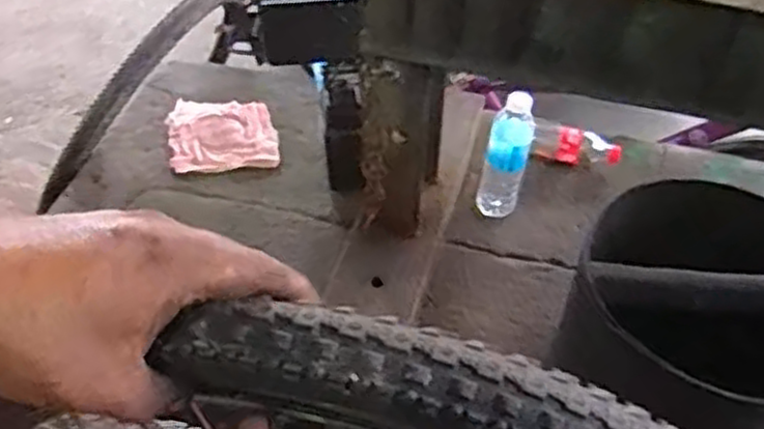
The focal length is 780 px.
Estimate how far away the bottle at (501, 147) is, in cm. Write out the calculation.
Endpoints: (523, 91), (491, 218)
Real size ~ 19.9 cm
Apparent size = sqrt((523 - 491)**2 + (218 - 91)**2) = 131 px
Distance from the camera = focal length * real size / apparent size = 780 * 19.9 / 131 = 118.5 cm
